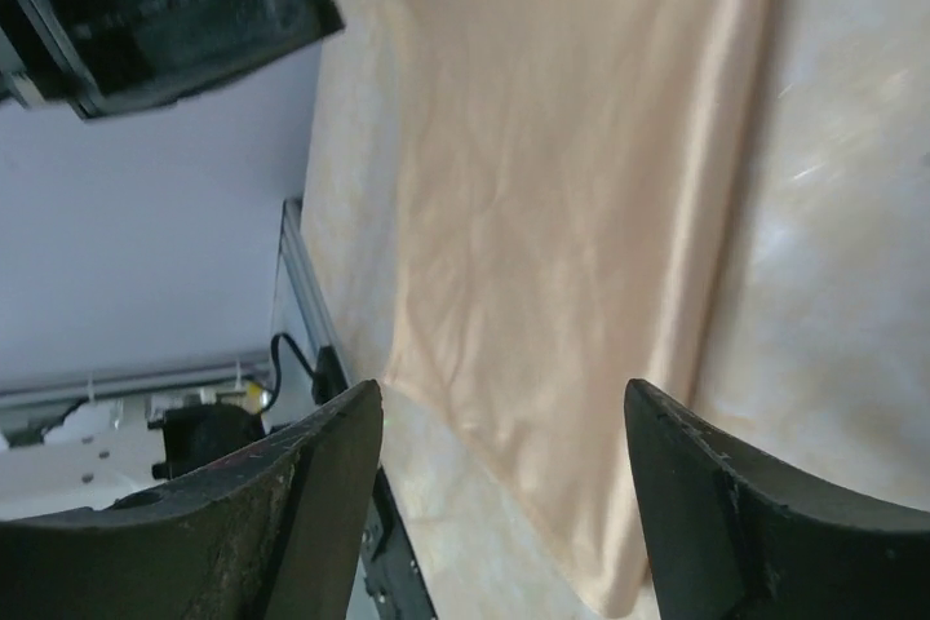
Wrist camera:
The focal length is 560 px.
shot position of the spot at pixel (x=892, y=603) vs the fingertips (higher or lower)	lower
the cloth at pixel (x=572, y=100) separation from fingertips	13.0 centimeters
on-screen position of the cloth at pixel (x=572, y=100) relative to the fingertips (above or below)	above
